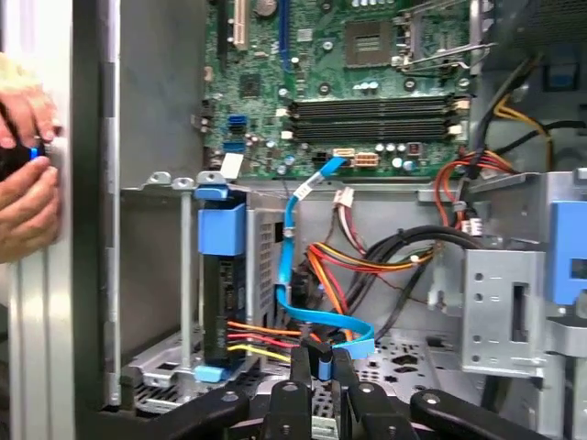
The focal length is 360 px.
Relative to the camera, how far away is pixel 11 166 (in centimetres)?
38.8

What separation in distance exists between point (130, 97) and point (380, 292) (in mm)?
267

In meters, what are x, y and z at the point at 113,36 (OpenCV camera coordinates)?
(-0.106, -0.111, 0.210)

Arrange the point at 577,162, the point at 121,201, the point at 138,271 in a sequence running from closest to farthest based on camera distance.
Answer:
1. the point at 121,201
2. the point at 138,271
3. the point at 577,162

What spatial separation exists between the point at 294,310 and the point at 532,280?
14.6cm

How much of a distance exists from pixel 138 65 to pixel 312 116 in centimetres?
14.9

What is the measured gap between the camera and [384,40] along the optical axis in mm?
320

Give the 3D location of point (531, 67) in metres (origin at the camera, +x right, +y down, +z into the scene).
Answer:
(0.188, -0.124, 0.284)

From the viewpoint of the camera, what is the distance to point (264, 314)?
0.247 meters

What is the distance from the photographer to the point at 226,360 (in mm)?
214

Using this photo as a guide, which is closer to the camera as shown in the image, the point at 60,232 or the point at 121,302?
the point at 121,302

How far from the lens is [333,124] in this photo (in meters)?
0.330

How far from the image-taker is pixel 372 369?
10.89 inches

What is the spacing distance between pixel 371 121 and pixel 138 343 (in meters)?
0.261

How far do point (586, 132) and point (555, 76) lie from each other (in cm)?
5.3

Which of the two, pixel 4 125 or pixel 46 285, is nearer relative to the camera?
pixel 4 125

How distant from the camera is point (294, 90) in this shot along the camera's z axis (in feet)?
1.120

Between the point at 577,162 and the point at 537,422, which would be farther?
the point at 577,162

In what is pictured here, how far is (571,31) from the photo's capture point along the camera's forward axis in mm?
249

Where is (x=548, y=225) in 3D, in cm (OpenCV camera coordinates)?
(11.9, 0.0, 16.8)

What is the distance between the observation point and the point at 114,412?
0.700ft

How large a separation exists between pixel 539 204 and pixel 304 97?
0.225m

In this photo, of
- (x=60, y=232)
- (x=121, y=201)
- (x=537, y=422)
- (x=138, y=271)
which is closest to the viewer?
(x=537, y=422)
